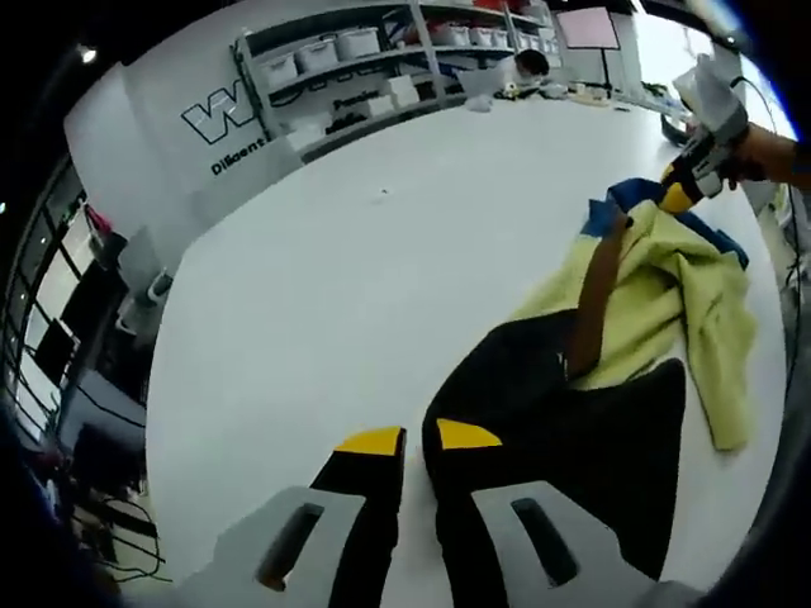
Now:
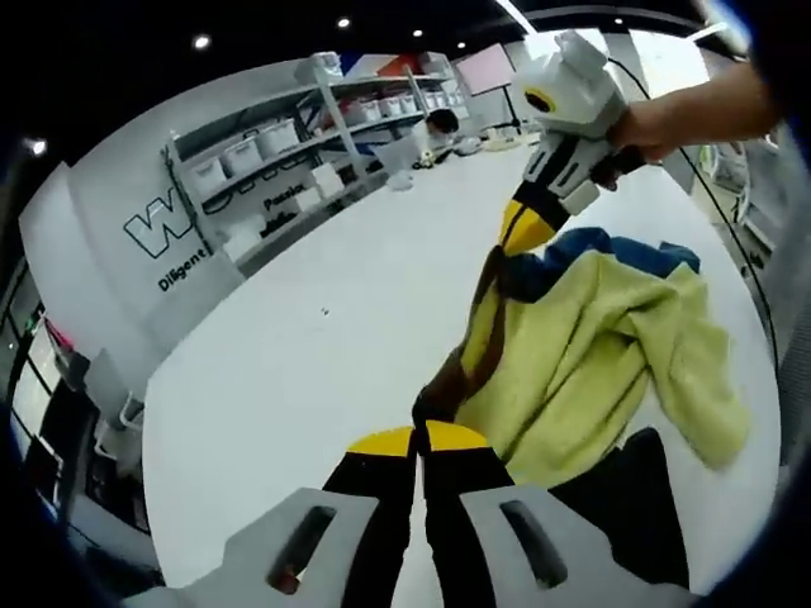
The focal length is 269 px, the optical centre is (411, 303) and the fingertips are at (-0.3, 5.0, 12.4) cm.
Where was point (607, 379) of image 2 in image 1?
[645, 308]
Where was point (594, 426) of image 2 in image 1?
[626, 345]
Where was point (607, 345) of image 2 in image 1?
[651, 278]
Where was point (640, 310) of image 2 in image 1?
[687, 259]
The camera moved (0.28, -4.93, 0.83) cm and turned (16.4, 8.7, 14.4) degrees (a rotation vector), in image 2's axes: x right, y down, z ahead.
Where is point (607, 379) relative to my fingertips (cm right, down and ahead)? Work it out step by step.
Match in image 1: (645, 308)
Lens distortion: too large to triangulate
Depth by eye: about 15.5 cm
Right of the camera: about 14.6 cm
Down from the camera: about 5.7 cm
From the fingertips = (right, down, depth) - fingertips = (14.6, 5.7, 15.5) - (-0.3, 5.0, 12.4) = (14.9, 0.7, 3.1) cm
Between the fingers? no
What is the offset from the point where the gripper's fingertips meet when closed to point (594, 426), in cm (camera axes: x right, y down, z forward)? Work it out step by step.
Match in image 1: (626, 345)
Lens distortion: too large to triangulate
Depth by eye: about 13.6 cm
Right of the camera: about 12.4 cm
Down from the camera: about 8.3 cm
From the fingertips = (right, down, depth) - fingertips = (12.4, 8.3, 13.6) - (-0.3, 5.0, 12.4) = (12.7, 3.3, 1.2) cm
Between the fingers? no
